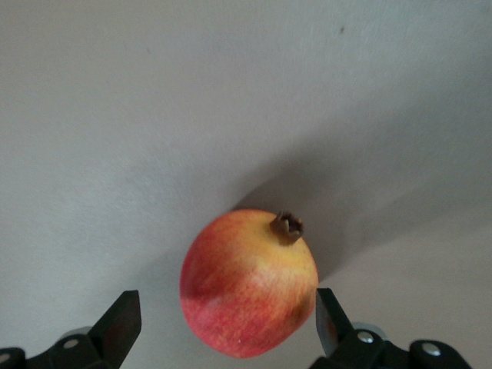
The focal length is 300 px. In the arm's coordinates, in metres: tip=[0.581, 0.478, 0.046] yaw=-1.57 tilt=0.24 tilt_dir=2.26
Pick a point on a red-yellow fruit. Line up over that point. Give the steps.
Red-yellow fruit: at (247, 285)
Going straight down, the gripper lands at: (228, 294)
Gap right in the image: about 0.014 m
Gap up in the image: about 0.018 m
Image right, in the arm's axes = (cos(yaw), sin(yaw)) = (cos(-1.57), sin(-1.57)) = (0.001, -1.000)
Image up, in the arm's axes = (-sin(yaw), cos(yaw)) = (1.000, 0.001)
Move = gap right * image right + gap up * image up = 0.014 * (0.001, -1.000) + 0.018 * (1.000, 0.001) = (0.018, -0.014) m
Goal = tip + move = (0.581, 0.478) + (0.018, -0.014) = (0.599, 0.464) m
Distance to move = sqrt(0.018^2 + (-0.014)^2) = 0.023 m
Lined up before the move (within 0.02 m)? 0.023 >= 0.02, so no
